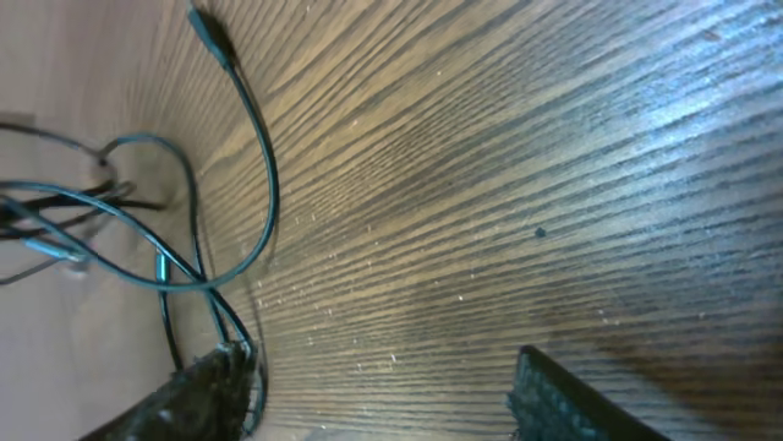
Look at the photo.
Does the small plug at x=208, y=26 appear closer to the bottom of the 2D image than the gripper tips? no
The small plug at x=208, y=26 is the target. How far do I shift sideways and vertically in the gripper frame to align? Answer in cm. 10.0 centimeters left, then 7.7 centimeters up
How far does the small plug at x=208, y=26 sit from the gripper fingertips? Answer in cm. 21.0 centimeters
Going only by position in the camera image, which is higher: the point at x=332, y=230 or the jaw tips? the point at x=332, y=230
